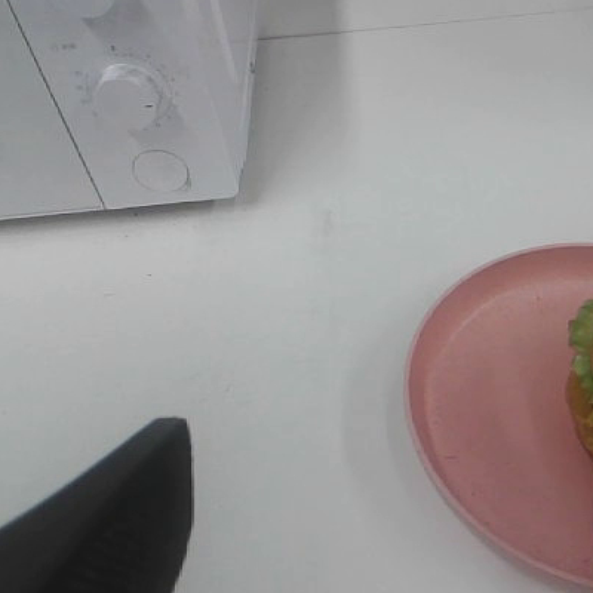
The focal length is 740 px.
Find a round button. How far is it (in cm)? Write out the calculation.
Pixel: (160, 171)
Opposite edges: (134, 171), (187, 171)
Apparent size = 187 − 134 = 53 px
Actual size ≈ 3.4 cm
Depth = focal length × actual size / apparent size = 740 × 3.4 / 53 = 47.5 cm
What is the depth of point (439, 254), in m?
0.494
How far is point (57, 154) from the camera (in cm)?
47.4
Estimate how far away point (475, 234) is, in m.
0.503
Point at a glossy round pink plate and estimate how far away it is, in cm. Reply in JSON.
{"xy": [500, 449], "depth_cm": 39.2}
